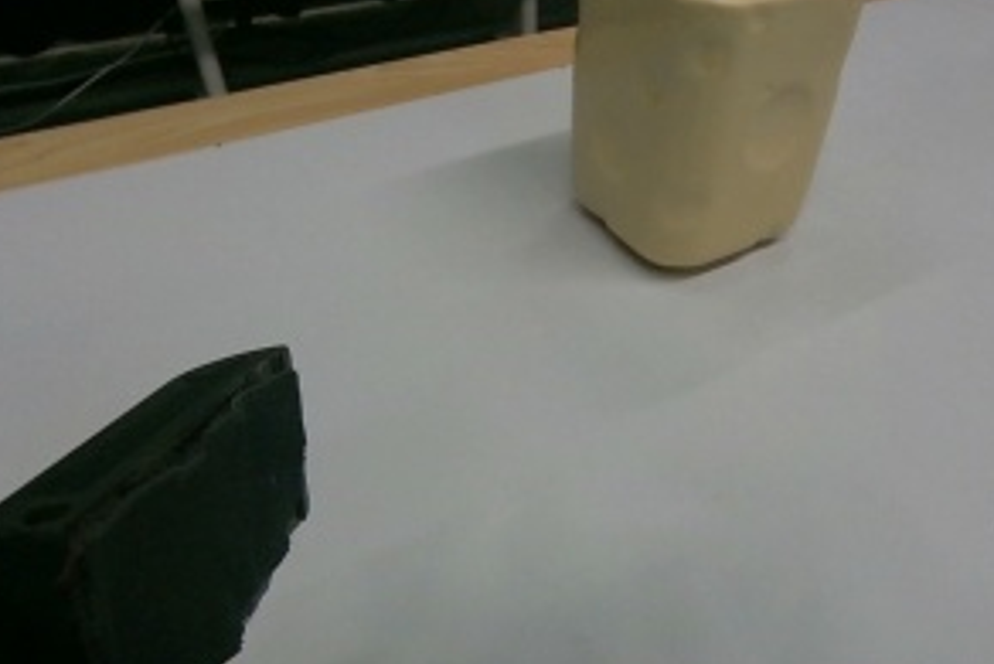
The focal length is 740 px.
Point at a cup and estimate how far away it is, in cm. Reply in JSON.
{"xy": [706, 69], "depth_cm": 23.8}
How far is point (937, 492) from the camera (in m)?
0.23
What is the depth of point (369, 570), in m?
0.20
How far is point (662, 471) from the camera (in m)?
0.23
